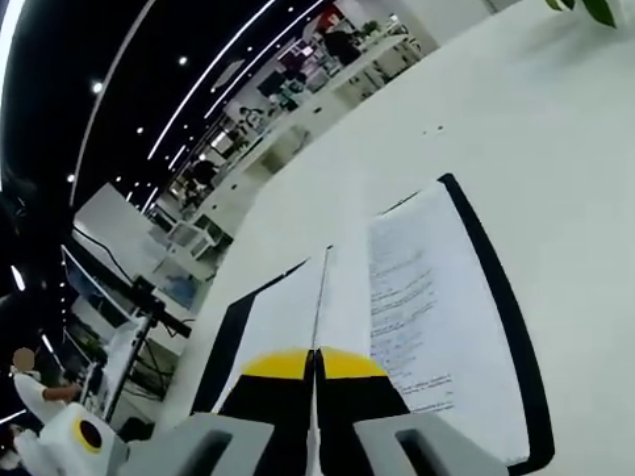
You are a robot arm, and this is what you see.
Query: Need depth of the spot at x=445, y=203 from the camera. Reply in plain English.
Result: The camera is separated from the spot at x=445, y=203 by 27.8 centimetres.
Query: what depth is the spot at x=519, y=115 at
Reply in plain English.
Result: The distance between the lens and the spot at x=519, y=115 is 26.5 centimetres.
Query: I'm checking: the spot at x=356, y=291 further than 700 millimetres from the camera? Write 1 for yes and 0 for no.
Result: 0
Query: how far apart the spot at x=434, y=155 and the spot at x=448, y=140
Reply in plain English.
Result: The direct distance between the spot at x=434, y=155 and the spot at x=448, y=140 works out to 3.7 centimetres.
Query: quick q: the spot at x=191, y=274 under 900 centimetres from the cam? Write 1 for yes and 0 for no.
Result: 1
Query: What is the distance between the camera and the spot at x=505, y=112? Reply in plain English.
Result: The spot at x=505, y=112 sits 29.3 centimetres from the camera.
